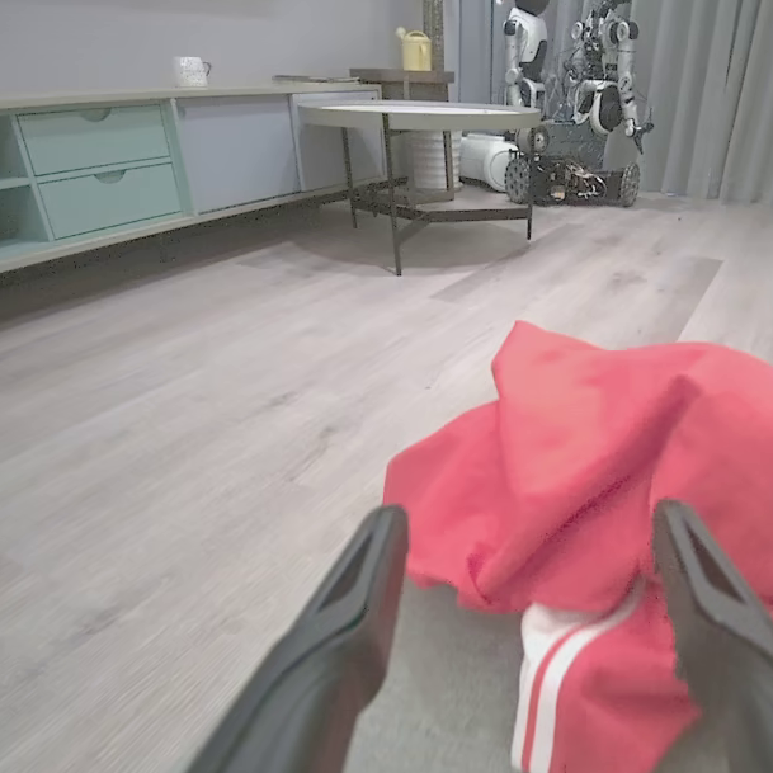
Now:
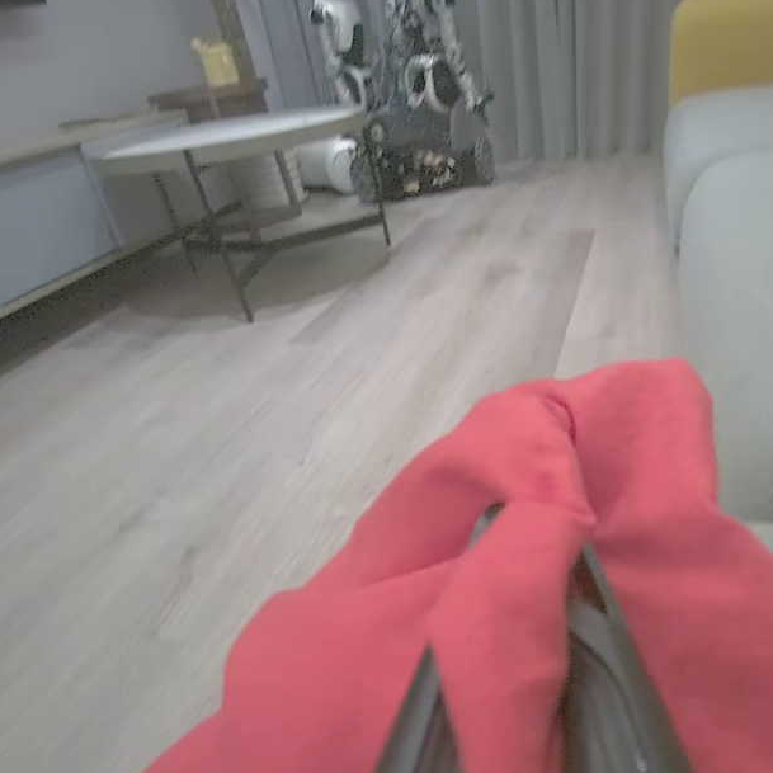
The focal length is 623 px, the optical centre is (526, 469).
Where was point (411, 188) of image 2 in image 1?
[558, 195]
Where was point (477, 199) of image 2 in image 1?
[616, 217]
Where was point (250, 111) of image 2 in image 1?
[434, 98]
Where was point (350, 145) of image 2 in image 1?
[511, 147]
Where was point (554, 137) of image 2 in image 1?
[699, 178]
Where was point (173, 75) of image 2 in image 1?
[372, 56]
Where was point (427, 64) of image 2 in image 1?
[598, 87]
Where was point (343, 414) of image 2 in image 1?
[470, 358]
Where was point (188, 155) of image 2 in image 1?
[386, 118]
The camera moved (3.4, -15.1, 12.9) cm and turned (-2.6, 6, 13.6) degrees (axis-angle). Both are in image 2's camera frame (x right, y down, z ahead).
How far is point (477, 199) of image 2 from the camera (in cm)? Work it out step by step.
Same point in image 1: (616, 217)
Lens distortion: small
Without the rotation = (616, 217) rotated by (2.6, -6, -13.6) degrees = (486, 178)
Disparity in y = 178 − 199 = -21 px
Pixels from centre = 178 − 469 = -291 px
Depth = (focal length × move down − pixels from centre × move ahead) ÷ disparity = (623 × (-15.1) − (-291) × 12.9) ÷ (-21) = (-9407.3 − (-3753.9)) ÷ (-21) = -5653.4 ÷ (-21) = 269.2 cm
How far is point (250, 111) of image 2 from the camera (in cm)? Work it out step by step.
Same point in image 1: (434, 98)
Lens distortion: too large to triangulate
Estimated depth ≈ 245.1 cm
